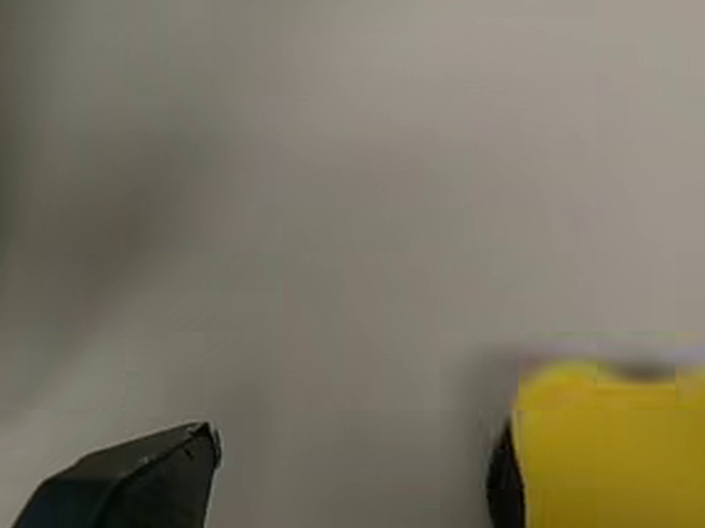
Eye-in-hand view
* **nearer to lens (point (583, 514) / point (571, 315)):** Point (583, 514)
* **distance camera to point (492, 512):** 5.3 inches
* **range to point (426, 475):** 5.5 inches
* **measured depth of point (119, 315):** 5.6 inches
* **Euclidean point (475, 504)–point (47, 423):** 2.4 inches
